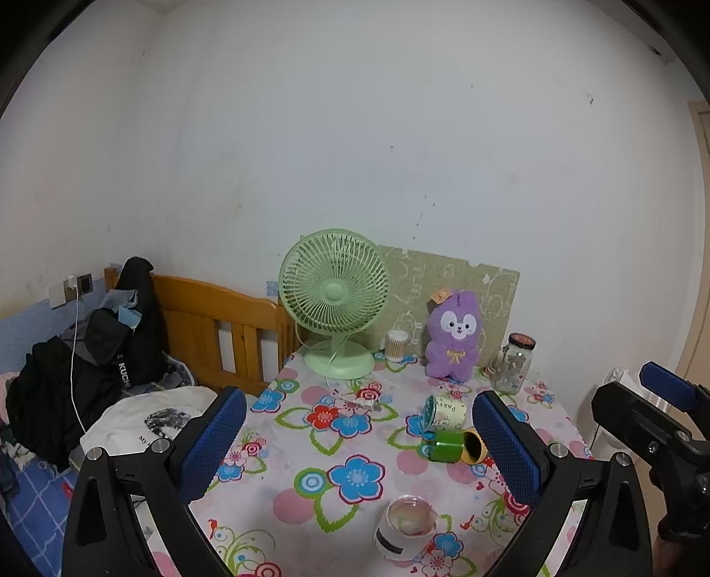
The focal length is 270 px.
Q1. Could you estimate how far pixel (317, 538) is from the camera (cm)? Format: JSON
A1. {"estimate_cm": 24.4}

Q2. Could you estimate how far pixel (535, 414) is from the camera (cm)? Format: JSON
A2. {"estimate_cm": 50.1}

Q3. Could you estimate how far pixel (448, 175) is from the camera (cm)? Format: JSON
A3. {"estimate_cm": 59.2}

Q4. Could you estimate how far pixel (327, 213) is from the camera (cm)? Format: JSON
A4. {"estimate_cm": 66.4}

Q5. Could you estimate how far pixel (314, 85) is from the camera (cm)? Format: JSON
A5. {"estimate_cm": 55.4}

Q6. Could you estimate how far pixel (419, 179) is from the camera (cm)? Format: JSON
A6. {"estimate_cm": 60.7}

